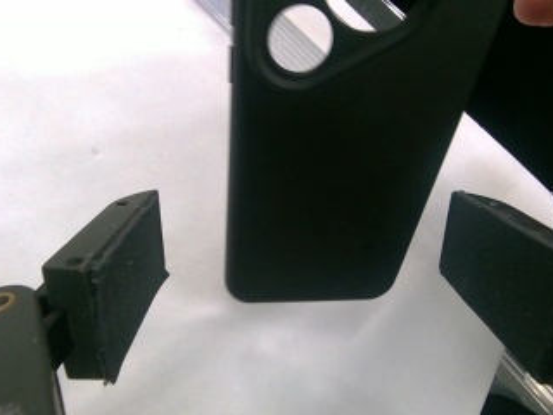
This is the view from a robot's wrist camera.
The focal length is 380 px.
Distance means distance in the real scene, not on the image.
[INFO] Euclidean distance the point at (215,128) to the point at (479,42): 7 inches.
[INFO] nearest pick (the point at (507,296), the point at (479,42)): The point at (507,296).
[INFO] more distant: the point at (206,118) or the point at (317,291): The point at (206,118).
